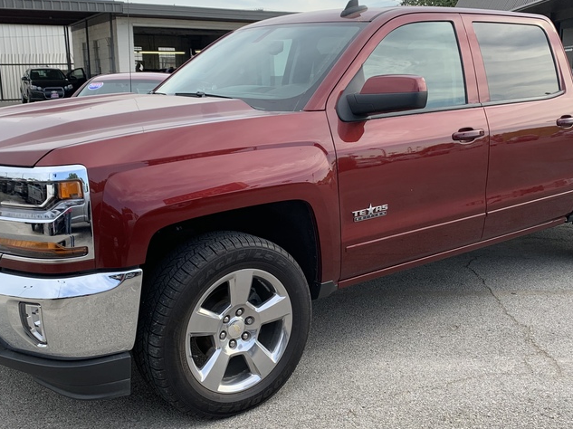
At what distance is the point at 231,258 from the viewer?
115 inches

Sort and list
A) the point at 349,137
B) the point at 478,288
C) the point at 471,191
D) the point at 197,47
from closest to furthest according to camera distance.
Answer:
the point at 349,137 < the point at 471,191 < the point at 478,288 < the point at 197,47

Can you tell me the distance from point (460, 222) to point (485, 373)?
3.05 feet

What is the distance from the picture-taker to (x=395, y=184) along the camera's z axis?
3590 millimetres

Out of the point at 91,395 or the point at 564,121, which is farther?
the point at 564,121

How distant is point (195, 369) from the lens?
2.99 meters

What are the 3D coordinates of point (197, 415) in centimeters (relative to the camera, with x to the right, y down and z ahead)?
(-40, 90, 305)

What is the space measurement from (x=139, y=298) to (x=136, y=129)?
2.36 feet

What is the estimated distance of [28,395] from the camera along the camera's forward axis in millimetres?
3374

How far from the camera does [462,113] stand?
3.94 meters

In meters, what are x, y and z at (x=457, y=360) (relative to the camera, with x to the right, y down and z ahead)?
(0.94, 0.80, 3.69)

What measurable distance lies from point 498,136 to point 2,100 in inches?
1408

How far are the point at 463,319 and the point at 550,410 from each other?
1219mm

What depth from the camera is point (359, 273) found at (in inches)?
144

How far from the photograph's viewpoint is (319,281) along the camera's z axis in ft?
11.4

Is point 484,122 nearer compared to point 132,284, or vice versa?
point 132,284

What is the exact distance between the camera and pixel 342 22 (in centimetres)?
394

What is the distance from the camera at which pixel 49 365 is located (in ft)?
8.88

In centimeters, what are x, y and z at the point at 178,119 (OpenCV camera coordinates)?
(-49, -43, 316)

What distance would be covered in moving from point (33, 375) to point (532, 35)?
12.5 feet

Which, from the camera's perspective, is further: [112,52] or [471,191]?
[112,52]

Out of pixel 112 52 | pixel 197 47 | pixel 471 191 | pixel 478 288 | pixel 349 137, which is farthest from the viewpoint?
pixel 197 47

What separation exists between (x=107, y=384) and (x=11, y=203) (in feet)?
2.67
